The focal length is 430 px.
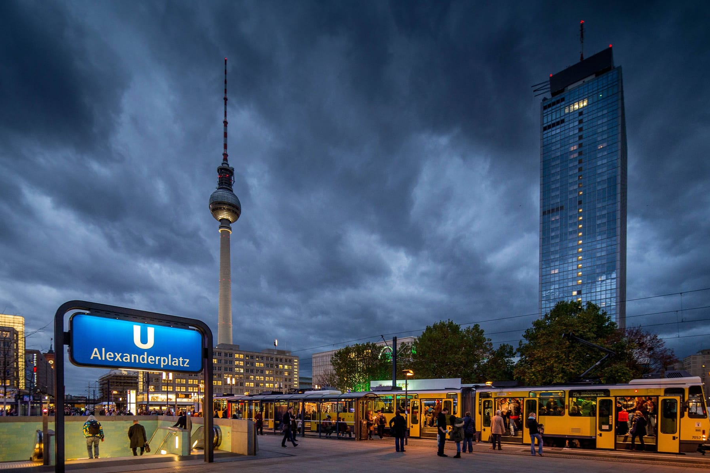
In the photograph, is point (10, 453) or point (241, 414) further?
point (241, 414)

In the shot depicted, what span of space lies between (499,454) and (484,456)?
119 cm

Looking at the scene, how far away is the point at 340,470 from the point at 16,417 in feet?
61.3

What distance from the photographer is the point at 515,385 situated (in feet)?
78.9

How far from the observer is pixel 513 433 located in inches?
896

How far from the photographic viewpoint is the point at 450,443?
2354cm

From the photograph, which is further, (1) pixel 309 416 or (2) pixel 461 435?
(1) pixel 309 416

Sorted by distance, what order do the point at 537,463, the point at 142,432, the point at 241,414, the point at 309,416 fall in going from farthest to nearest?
the point at 241,414, the point at 309,416, the point at 142,432, the point at 537,463

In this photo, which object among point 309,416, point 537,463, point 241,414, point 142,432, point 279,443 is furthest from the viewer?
point 241,414

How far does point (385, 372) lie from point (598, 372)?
35952 millimetres

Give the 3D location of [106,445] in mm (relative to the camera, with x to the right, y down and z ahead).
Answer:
(-14596, 12324, 24947)

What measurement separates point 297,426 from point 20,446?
1612cm

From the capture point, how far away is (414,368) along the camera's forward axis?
57705 mm

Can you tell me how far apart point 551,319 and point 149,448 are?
41077mm

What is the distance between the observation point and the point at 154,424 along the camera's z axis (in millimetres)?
25655

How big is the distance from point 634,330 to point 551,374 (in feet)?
44.9

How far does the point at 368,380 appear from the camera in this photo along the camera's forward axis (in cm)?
6839

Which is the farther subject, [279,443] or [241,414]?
[241,414]

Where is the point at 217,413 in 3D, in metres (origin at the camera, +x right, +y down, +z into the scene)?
(-11.71, 15.14, 36.26)

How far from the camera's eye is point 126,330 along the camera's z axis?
47.1 feet

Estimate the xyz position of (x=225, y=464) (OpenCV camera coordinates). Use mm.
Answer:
(-4520, 7990, 14869)

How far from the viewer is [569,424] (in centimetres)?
2036

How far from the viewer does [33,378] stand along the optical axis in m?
70.3
